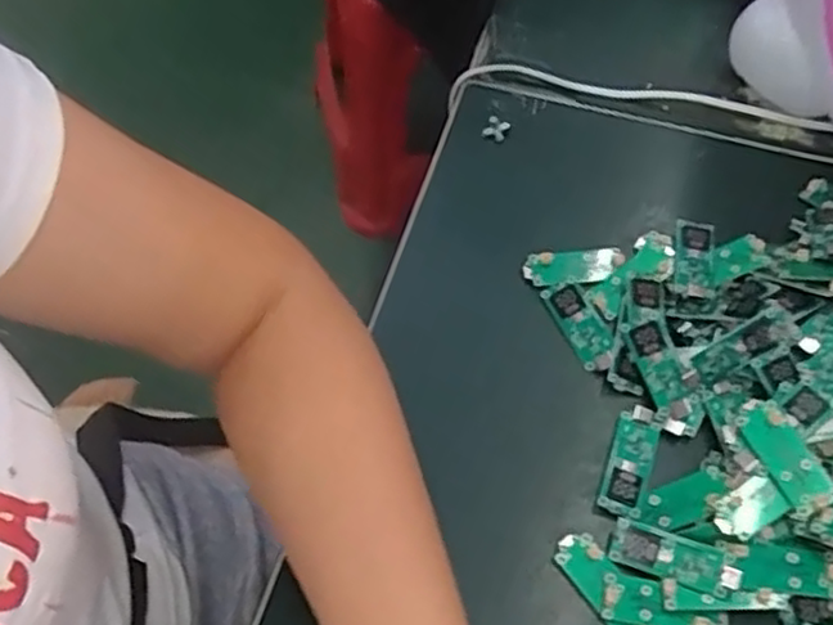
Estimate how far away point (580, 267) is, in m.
0.418
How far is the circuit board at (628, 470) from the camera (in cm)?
36.9
